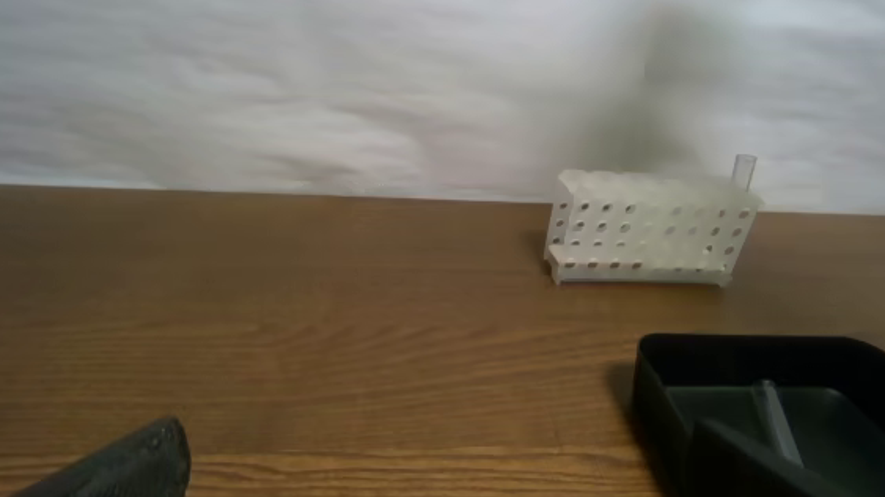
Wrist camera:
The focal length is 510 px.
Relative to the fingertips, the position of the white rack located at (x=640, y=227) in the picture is higher.
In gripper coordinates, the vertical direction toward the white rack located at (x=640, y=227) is down.
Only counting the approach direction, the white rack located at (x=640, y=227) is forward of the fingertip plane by 0.378 m.
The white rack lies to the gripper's right.
